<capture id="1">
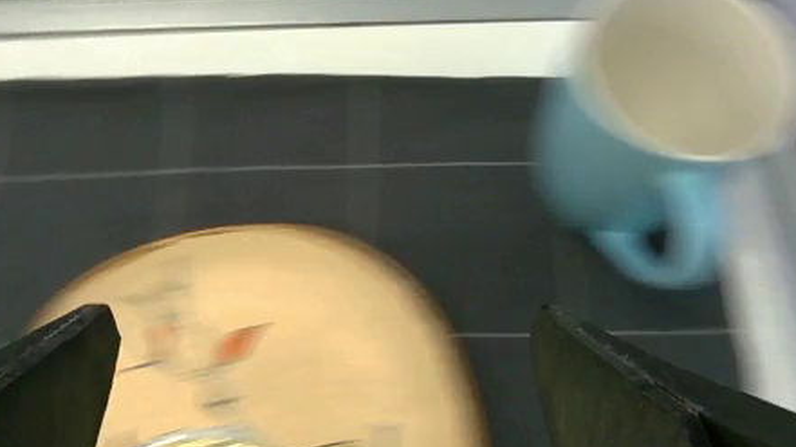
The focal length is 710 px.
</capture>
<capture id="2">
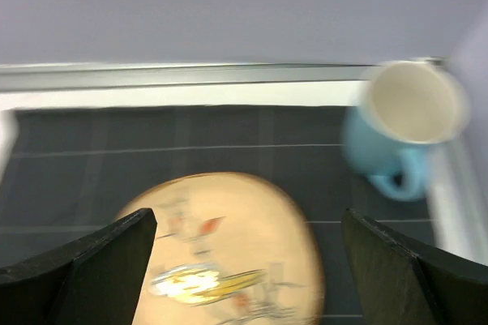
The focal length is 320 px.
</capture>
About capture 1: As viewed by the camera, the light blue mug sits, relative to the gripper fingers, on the right.
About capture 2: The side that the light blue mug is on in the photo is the right.
